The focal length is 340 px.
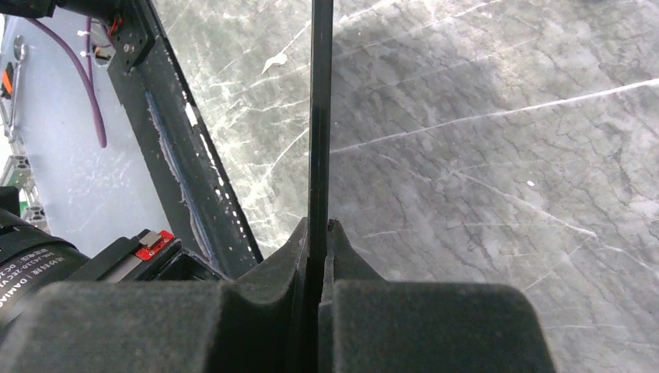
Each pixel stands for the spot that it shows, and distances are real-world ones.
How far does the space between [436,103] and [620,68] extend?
10.6 centimetres

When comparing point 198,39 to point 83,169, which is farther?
point 83,169

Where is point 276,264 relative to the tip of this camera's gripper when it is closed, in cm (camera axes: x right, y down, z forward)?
(-1.0, 0.3, -5.7)

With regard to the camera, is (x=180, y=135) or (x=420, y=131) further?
(x=180, y=135)

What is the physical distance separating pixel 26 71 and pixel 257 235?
679mm

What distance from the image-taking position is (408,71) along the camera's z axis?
0.257m

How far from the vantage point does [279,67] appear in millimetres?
323

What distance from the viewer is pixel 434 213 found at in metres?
0.254

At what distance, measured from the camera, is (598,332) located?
20.5cm

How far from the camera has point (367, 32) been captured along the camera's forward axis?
10.72 inches

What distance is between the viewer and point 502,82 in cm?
22.4

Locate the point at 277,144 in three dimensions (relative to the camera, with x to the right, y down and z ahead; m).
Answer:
(-0.057, -0.039, 0.331)

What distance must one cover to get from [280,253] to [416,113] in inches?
7.43

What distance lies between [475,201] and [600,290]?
8.8 centimetres

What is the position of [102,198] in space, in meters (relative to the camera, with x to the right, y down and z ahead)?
(-0.371, 0.022, 0.531)

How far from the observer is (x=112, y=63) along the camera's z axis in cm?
47.9

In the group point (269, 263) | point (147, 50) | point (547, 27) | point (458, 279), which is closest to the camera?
point (269, 263)

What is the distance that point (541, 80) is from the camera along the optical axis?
0.212 metres

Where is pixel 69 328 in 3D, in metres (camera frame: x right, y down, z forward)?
(-0.025, 0.013, 0.031)

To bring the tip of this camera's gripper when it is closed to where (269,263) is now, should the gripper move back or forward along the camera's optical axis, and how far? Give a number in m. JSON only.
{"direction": "back", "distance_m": 0.057}

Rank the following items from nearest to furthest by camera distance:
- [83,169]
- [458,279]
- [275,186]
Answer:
[458,279], [275,186], [83,169]

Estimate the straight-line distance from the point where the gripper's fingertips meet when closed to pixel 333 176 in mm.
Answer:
152

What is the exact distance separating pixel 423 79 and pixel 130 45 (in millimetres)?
401

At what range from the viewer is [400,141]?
0.264 m

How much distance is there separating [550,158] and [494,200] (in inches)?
1.69

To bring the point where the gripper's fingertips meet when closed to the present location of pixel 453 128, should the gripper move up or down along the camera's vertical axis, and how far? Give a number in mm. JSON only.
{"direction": "up", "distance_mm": 59}

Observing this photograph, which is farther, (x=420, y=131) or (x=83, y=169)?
(x=83, y=169)
